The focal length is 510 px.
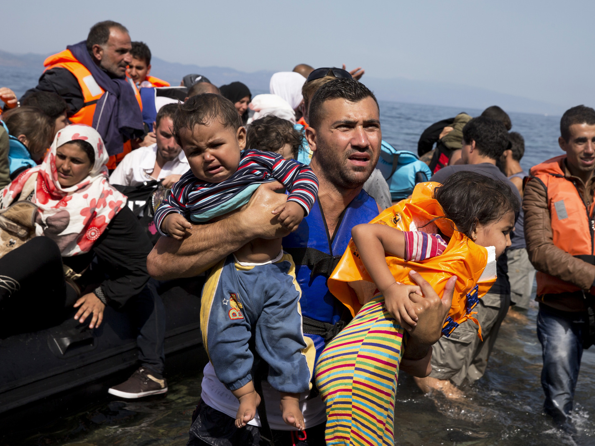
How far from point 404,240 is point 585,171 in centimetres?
303

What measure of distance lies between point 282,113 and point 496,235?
3.79m

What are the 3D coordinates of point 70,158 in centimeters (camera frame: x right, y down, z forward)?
(-156, -44, 350)

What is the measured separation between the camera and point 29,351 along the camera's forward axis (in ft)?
11.8

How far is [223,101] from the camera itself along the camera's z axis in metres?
2.26

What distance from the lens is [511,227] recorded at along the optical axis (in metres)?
2.28

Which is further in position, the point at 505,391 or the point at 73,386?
the point at 505,391

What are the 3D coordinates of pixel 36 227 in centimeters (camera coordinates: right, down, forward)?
(-179, 3, 349)

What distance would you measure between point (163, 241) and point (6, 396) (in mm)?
2042

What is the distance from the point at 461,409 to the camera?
494 centimetres

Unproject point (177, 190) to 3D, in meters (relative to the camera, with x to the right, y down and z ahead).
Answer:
(-0.53, -0.14, 2.25)

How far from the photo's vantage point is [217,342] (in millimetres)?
2046

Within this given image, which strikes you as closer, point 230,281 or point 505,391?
point 230,281

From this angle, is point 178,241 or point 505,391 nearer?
point 178,241

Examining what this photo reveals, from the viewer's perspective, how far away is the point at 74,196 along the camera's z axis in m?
3.53

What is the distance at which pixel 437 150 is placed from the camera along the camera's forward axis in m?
7.12

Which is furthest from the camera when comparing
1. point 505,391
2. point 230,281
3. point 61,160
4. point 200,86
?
point 200,86

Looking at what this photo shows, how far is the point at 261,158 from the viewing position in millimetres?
2251

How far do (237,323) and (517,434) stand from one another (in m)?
3.69

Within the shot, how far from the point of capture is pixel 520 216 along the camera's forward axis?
20.2ft

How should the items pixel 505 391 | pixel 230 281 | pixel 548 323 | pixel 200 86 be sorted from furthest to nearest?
pixel 200 86 → pixel 505 391 → pixel 548 323 → pixel 230 281

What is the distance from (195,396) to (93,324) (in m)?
1.28

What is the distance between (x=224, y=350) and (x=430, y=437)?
3.07 m
